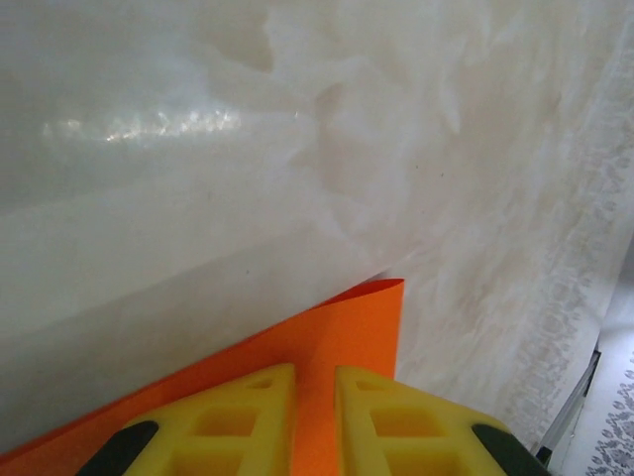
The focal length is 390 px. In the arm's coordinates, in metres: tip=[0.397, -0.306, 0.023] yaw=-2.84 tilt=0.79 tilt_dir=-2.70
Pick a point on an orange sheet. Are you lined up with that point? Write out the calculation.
Orange sheet: at (351, 329)
Going straight down, the gripper lands at: (305, 377)
Gap right in the picture ≈ 0.016 m
Gap up in the picture ≈ 0.008 m
Picture right, in the arm's axes = (cos(yaw), sin(yaw)) = (cos(-2.84), sin(-2.84)) = (-0.955, -0.297)
Picture up, in the arm's axes = (-sin(yaw), cos(yaw)) = (0.297, -0.955)
Move = gap right · picture right + gap up · picture up = 0.016 · (-0.955, -0.297) + 0.008 · (0.297, -0.955) = (-0.013, -0.012) m
Goal = tip + move = (0.397, -0.306) + (-0.013, -0.012) = (0.384, -0.318) m
Distance to move = √((-0.013)² + (-0.012)²) = 0.018 m
Lined up (within 0.02 m)? 0.018 < 0.02, so yes
